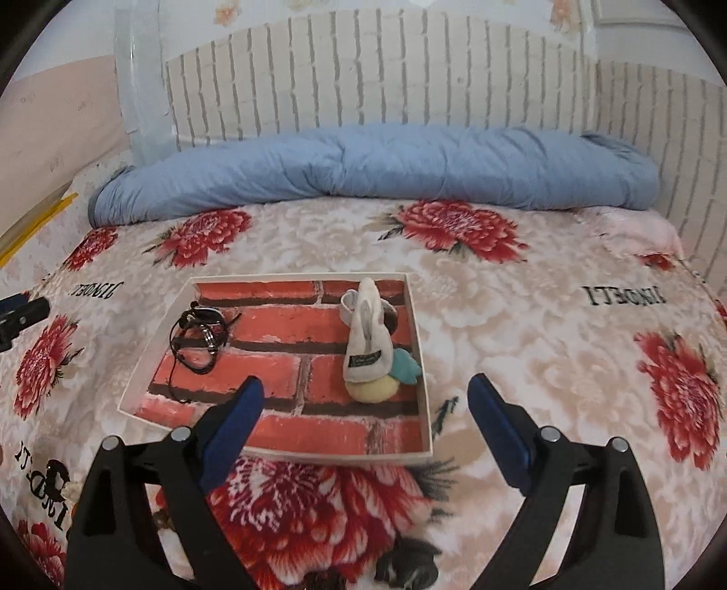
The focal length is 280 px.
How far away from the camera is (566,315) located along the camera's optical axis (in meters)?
0.33

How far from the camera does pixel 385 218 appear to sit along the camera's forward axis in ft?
1.87

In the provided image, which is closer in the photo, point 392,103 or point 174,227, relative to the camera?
point 174,227

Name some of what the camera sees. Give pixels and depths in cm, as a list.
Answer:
- rolled blue quilt (377, 168): 60.4 cm
- white brick-pattern headboard (386, 77): 76.9 cm

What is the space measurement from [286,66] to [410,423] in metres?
1.14

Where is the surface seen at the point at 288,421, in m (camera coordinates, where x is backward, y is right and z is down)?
(-0.248, -0.074, 0.121)

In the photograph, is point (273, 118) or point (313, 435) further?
point (273, 118)

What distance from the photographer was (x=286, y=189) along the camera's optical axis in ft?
2.10

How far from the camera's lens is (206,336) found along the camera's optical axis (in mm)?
296

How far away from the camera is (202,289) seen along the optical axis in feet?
1.27

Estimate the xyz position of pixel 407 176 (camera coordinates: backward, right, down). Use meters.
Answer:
(-0.602, 0.100, -0.281)

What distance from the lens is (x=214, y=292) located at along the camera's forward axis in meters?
0.39

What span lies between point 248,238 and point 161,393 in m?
0.36

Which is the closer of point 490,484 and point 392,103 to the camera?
point 490,484

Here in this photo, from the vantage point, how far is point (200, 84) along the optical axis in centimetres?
73.7

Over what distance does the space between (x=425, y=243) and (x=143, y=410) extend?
0.50 m

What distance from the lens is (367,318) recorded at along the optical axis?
0.29 meters

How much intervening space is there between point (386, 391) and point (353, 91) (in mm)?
1005
